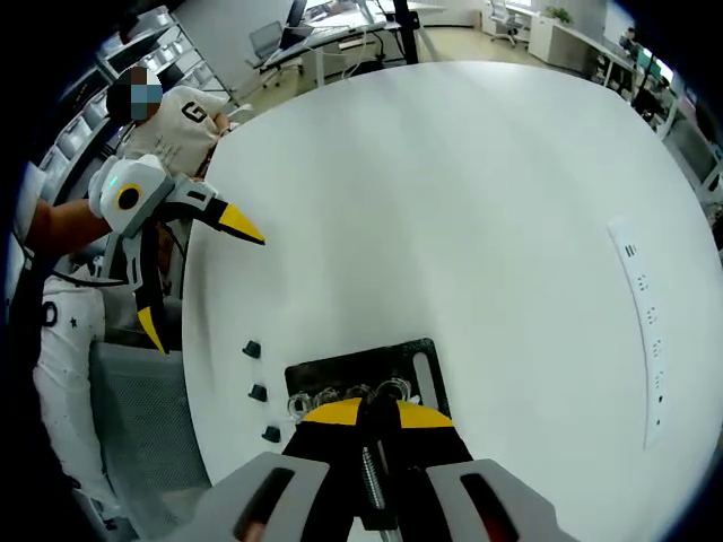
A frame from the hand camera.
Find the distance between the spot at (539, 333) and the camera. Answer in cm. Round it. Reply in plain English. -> Seen from the camera, the spot at (539, 333) lies at a depth of 17 cm.
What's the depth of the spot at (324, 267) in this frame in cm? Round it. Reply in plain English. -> The estimated depth of the spot at (324, 267) from the camera is 24 cm.
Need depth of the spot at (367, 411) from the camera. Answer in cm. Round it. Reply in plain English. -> From where the picture was taken, the spot at (367, 411) is about 10 cm away.
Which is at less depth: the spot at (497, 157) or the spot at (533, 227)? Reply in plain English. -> For the spot at (497, 157) versus the spot at (533, 227), closer to the camera is the spot at (533, 227).
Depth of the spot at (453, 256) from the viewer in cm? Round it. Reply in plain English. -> The distance from the camera to the spot at (453, 256) is 21 cm.
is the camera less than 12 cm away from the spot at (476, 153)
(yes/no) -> No.
